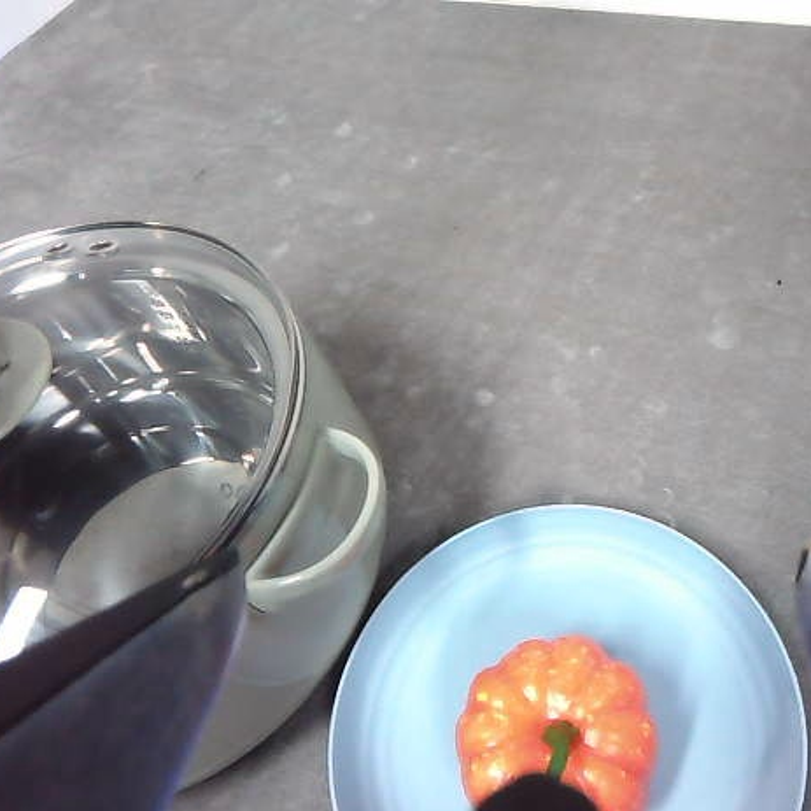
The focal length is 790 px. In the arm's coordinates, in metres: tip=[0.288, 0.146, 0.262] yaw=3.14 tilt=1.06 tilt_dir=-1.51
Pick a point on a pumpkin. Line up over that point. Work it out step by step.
Pumpkin: at (556, 701)
Where the gripper would land: (562, 773)
Gap right in the image ≈ -0.005 m
Gap up in the image ≈ 0.045 m
Image right, in the arm's axes = (cos(yaw), sin(yaw)) = (cos(3.14), sin(3.14)) = (-1.000, 0.002)
Image up, in the arm's axes = (-sin(yaw), cos(yaw)) = (-0.002, -1.000)
Move = gap right × image right + gap up × image up = -0.005 × (-1.000, 0.002) + 0.045 × (-0.002, -1.000) = (0.005, -0.045) m
Target = tip + move = (0.288, 0.146) + (0.005, -0.045) = (0.293, 0.101) m
Distance to move = √(0.005² + (-0.045)²) = 0.045 m
Lined up to begin with (within 0.02 m)? 0.045 ≥ 0.02, so no
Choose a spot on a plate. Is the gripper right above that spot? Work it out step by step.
Plate: at (703, 612)
Where the gripper would land: (562, 773)
Gap right in the image ≈ 0.062 m
Gap up in the image ≈ 0.099 m
Image right, in the arm's axes = (cos(yaw), sin(yaw)) = (cos(3.14), sin(3.14)) = (-1.000, 0.002)
Image up, in the arm's axes = (-sin(yaw), cos(yaw)) = (-0.002, -1.000)
Move = gap right × image right + gap up × image up = 0.062 × (-1.000, 0.002) + 0.099 × (-0.002, -1.000) = (-0.062, -0.099) m
Target = tip + move = (0.288, 0.146) + (-0.062, -0.099) = (0.226, 0.047) m
Distance to move = √((-0.062)² + (-0.099)²) = 0.117 m
Lined up (within 0.02 m)? 0.117 ≥ 0.02, so no
